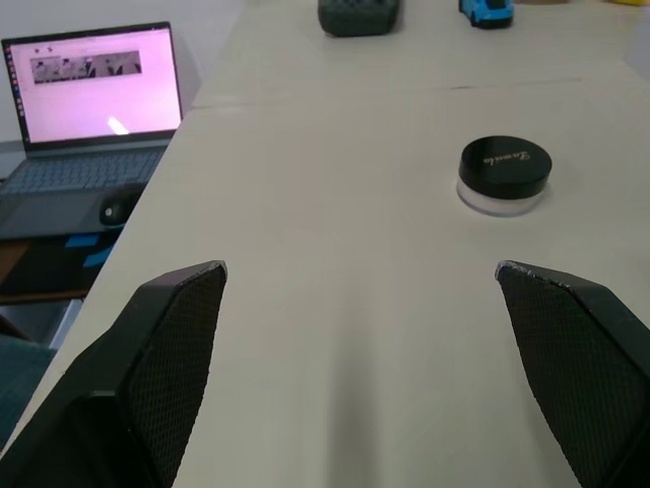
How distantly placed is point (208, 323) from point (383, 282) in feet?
0.457

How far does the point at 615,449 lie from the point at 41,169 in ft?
3.205

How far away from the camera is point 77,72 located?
79.9 cm

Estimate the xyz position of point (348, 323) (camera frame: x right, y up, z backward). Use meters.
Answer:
(0.011, -0.041, -0.198)

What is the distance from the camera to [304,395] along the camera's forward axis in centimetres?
17.3

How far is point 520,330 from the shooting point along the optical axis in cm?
9.0

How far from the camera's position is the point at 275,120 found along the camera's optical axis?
35.8cm

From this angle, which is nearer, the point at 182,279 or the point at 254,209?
the point at 182,279

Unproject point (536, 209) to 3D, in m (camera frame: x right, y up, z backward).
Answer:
(0.129, 0.019, -0.245)

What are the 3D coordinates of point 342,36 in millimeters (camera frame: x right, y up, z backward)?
(21, 248, -489)

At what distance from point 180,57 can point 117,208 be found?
0.403m

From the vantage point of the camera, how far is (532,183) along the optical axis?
230mm

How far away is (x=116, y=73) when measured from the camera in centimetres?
79.9

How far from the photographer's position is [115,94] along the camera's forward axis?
0.813m

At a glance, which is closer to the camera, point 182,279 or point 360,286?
point 182,279

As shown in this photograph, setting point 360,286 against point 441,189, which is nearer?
point 360,286

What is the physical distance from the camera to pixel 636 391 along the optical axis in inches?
2.33

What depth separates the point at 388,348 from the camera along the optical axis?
187 millimetres

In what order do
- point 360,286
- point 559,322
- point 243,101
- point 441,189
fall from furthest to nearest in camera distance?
1. point 243,101
2. point 441,189
3. point 360,286
4. point 559,322

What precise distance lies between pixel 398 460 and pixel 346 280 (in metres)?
0.092

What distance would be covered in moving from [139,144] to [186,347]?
2.844 ft

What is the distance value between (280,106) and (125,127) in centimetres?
59.6

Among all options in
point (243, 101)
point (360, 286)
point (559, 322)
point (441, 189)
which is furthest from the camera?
point (243, 101)
